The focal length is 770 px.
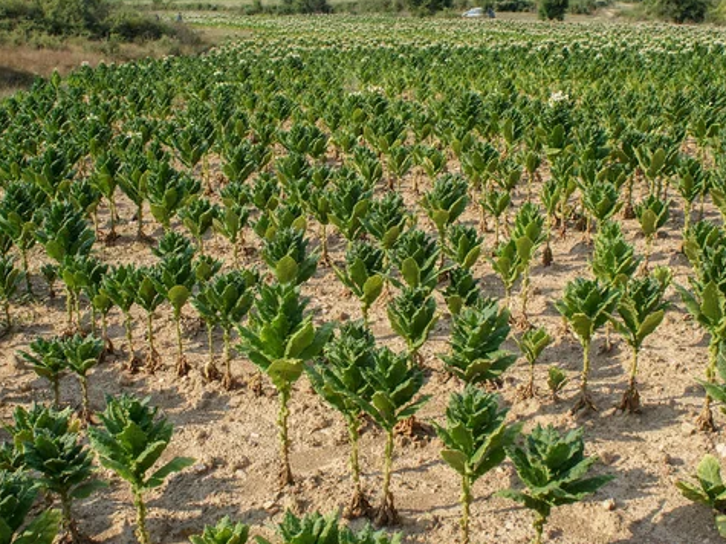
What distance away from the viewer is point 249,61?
34.6m

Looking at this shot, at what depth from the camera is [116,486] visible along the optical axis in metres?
6.39

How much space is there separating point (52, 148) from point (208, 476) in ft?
28.2

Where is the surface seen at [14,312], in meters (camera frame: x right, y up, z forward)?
(-4.56, -0.53, 9.86)

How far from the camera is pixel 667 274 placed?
8.49 m

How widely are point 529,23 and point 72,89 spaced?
172 ft

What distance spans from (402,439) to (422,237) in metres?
2.24

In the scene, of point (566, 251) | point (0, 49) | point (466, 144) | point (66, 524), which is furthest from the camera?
point (0, 49)

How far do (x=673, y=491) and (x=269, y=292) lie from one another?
3539 mm

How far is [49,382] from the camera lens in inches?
318

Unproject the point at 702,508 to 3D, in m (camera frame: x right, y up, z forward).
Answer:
(2.55, -1.78, 5.90)

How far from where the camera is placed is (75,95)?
23489 mm

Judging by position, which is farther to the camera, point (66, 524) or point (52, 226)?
point (52, 226)

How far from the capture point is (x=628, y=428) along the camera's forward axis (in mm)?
6972

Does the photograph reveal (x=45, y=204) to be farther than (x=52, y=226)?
Yes

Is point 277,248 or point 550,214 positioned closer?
point 277,248

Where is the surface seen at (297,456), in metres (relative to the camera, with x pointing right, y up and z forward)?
(-0.58, -1.63, 6.79)

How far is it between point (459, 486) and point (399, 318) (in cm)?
147

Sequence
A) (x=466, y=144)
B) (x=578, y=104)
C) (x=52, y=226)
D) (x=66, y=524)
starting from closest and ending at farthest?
(x=66, y=524) < (x=52, y=226) < (x=466, y=144) < (x=578, y=104)

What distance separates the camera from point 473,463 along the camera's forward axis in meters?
5.01

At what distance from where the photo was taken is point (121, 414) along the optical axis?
5.13 metres

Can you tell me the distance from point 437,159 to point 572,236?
102 inches

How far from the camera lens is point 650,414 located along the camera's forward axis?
7169mm
